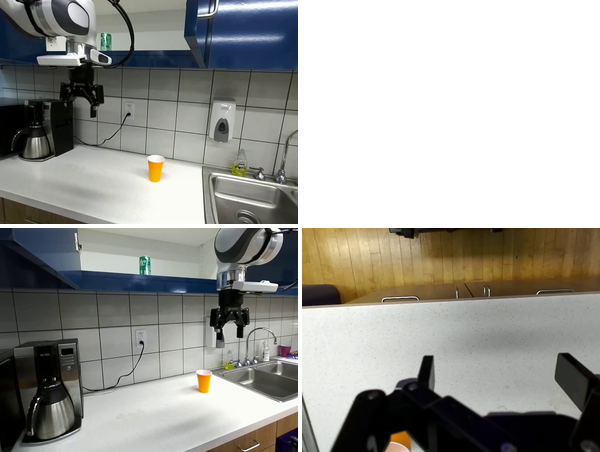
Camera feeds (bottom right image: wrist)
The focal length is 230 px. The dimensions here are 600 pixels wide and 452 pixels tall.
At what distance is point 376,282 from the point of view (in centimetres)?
139.8

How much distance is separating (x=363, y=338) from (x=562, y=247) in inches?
49.98

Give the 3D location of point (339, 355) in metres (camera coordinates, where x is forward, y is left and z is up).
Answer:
(0.558, 0.273, -0.039)

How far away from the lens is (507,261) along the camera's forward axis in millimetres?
1343

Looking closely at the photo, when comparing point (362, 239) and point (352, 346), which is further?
point (362, 239)

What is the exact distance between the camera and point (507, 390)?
0.594m

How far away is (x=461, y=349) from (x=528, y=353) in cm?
16.5

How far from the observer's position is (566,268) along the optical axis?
1351mm

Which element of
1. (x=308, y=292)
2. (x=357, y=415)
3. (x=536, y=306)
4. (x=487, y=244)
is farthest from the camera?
(x=487, y=244)

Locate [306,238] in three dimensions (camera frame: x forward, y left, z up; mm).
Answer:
(1317, 839, 590)

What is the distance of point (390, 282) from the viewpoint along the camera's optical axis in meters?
1.397

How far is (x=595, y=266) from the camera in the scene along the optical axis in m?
1.347

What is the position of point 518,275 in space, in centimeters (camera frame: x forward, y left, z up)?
(136.8, -41.2, 39.1)

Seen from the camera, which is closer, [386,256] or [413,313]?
[413,313]

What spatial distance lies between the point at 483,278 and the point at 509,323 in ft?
2.987

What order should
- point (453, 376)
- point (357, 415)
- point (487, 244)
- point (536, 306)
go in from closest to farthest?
point (357, 415)
point (536, 306)
point (453, 376)
point (487, 244)

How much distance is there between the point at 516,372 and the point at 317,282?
1.362m

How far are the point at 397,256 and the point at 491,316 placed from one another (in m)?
1.018

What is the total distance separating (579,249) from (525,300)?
1.080m

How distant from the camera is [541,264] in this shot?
4.412ft

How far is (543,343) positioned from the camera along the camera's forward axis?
55.3cm

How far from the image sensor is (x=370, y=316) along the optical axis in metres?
0.526

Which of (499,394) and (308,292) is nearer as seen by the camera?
(499,394)
